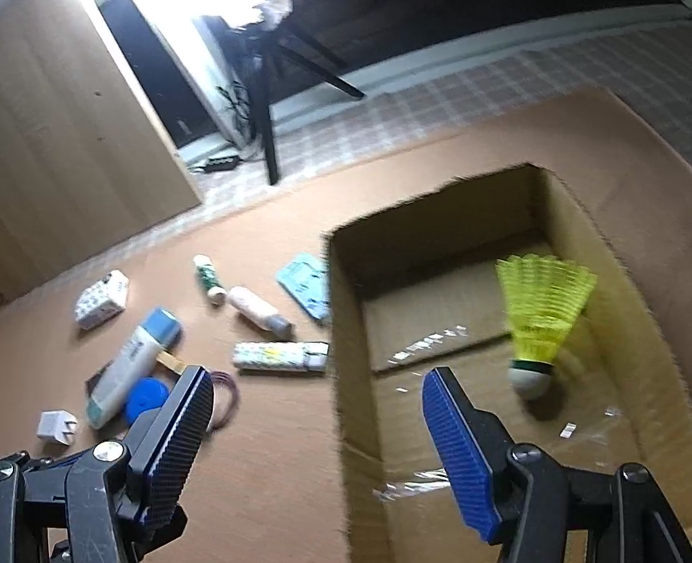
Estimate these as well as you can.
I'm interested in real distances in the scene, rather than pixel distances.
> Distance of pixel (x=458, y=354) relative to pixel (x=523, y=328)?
about 5.1 centimeters
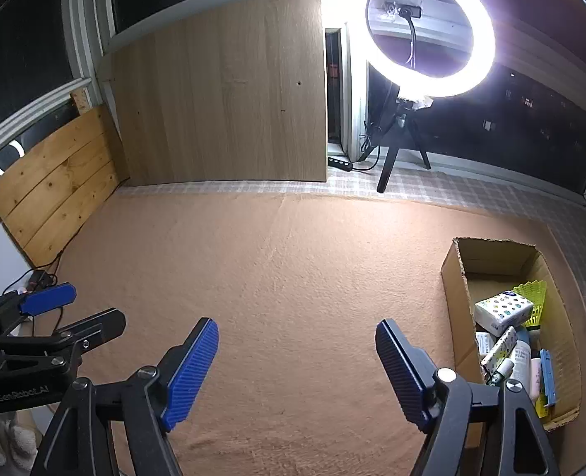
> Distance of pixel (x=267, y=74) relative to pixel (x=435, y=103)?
about 38.7 centimeters
